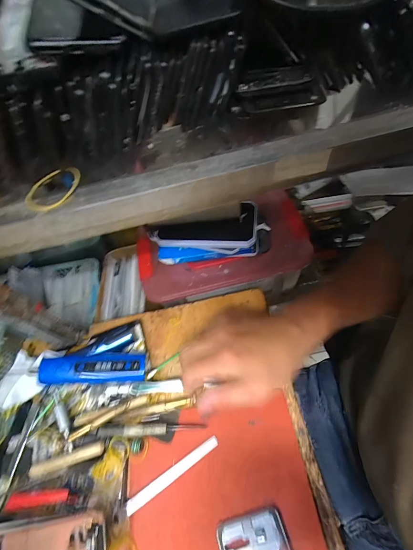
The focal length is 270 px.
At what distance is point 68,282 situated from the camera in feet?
1.946

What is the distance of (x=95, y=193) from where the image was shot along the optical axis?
0.240 meters

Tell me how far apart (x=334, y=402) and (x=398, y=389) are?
196 millimetres

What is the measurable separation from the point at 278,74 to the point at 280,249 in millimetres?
294

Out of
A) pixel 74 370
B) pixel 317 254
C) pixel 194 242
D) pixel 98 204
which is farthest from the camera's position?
pixel 317 254

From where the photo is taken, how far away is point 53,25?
0.217 meters

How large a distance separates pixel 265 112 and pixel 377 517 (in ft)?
1.707

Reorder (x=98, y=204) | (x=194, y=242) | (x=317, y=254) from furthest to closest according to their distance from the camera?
(x=317, y=254), (x=194, y=242), (x=98, y=204)

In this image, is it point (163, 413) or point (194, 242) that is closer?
point (163, 413)

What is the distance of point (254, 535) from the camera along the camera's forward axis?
0.272 m

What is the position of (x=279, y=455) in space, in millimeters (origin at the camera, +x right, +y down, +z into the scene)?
(84, 206, 307)

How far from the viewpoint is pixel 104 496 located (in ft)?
1.015

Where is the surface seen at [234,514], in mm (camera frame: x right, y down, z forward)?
(30, 253, 283)

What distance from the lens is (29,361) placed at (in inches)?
15.25

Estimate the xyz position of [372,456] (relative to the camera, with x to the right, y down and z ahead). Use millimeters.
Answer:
(213, 234, 346)

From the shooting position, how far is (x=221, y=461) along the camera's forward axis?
1.014ft

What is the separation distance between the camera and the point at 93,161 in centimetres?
25.4

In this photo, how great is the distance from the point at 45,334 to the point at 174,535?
274 mm

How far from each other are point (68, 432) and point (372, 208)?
62.0 cm

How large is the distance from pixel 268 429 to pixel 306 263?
0.875 feet

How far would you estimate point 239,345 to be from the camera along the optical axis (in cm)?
25.7

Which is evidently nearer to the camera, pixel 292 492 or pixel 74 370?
pixel 292 492

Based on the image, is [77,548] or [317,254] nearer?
[77,548]
